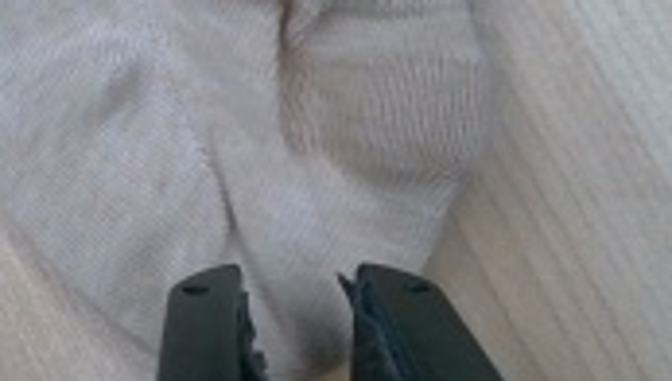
What's the distance to the spot at pixel (x=33, y=344) from the camera position in cm? 13.0 cm.
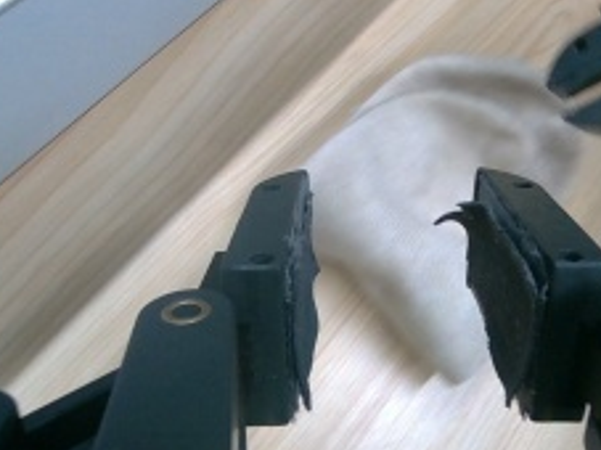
What's the distance to the spot at pixel (x=509, y=33) from the camera position in cm? 24.0 cm.
